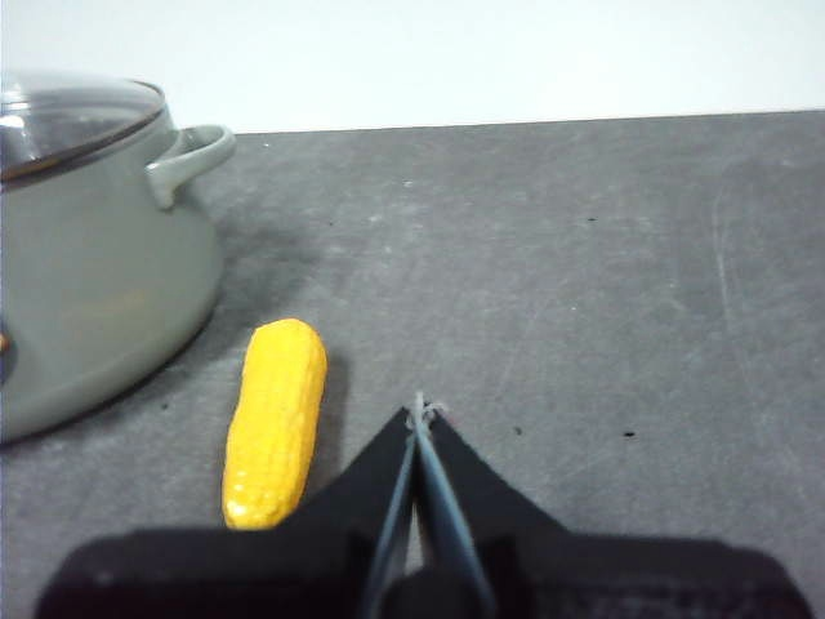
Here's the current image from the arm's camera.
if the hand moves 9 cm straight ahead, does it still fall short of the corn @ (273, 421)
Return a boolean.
True
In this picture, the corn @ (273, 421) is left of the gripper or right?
The answer is left.
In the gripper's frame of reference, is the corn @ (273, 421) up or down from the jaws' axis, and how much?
Go 7.0 cm down.
